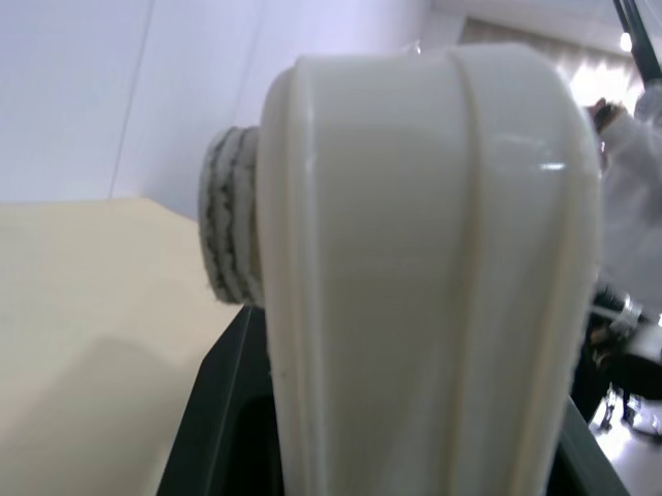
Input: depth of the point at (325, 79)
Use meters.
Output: Roughly 0.058 meters.
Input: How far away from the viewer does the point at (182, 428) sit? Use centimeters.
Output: Roughly 5.9 centimeters.
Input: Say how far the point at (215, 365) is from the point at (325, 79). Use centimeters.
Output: Somewhere around 4.8 centimeters.
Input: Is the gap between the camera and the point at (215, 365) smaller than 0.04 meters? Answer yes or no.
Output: No
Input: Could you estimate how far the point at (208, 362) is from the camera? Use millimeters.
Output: The point at (208, 362) sits about 68 millimeters away.
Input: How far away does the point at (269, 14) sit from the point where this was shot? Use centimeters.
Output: Around 81.4 centimeters.
